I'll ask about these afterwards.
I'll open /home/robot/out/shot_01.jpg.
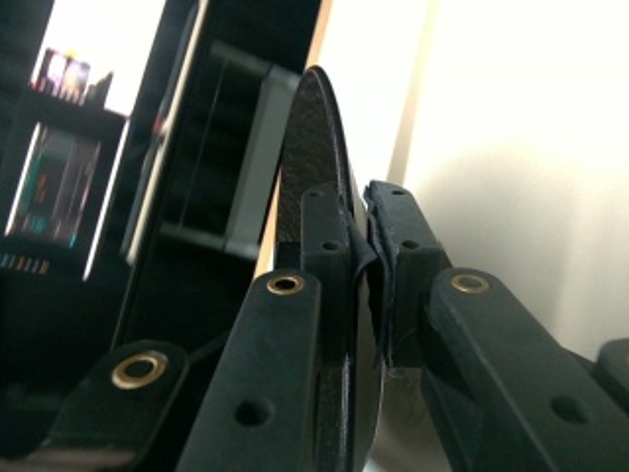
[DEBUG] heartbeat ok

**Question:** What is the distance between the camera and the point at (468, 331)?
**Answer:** ~6.5 centimeters

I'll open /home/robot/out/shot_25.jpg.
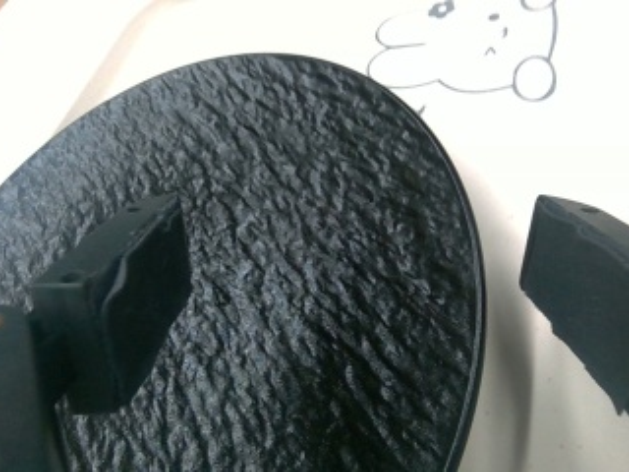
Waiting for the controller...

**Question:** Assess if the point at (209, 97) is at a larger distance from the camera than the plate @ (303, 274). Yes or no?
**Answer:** yes

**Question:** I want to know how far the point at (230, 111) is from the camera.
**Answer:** ~16.4 centimeters

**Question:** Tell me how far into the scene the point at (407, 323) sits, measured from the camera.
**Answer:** ~10.3 centimeters

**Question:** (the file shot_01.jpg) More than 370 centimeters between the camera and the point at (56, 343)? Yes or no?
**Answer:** no

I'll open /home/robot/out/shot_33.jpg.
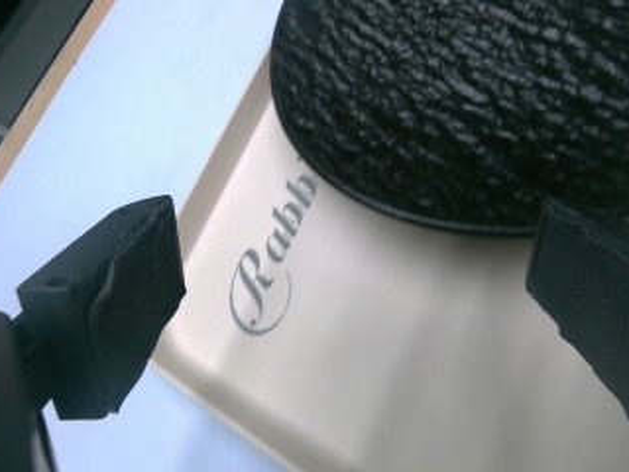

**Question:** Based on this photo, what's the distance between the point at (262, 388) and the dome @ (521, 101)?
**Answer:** ~13.3 centimeters

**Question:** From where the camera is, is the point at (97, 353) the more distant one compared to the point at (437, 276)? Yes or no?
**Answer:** no

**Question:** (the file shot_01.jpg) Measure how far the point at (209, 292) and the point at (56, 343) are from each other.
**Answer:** ~61.3 centimeters

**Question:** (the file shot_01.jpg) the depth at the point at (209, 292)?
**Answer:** ~191.6 centimeters

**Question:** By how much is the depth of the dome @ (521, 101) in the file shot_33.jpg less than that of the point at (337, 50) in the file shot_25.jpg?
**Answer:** 5.9 centimeters

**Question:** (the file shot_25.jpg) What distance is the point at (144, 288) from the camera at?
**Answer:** ~8.2 centimeters

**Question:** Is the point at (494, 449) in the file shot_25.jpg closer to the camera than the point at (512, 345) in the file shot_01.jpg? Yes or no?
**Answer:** no

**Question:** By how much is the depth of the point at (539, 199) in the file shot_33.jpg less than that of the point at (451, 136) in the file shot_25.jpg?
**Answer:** 3.4 centimeters

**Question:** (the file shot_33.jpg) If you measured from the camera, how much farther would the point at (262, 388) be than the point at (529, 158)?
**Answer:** ~3.1 centimeters

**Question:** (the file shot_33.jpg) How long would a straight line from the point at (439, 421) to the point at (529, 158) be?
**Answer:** ~8.3 centimeters

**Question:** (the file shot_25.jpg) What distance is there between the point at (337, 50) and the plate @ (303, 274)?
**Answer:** ~12.2 centimeters

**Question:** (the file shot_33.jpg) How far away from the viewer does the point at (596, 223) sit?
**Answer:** ~7.9 centimeters

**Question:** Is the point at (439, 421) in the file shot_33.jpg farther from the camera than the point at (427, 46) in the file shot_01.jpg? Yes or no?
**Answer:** no

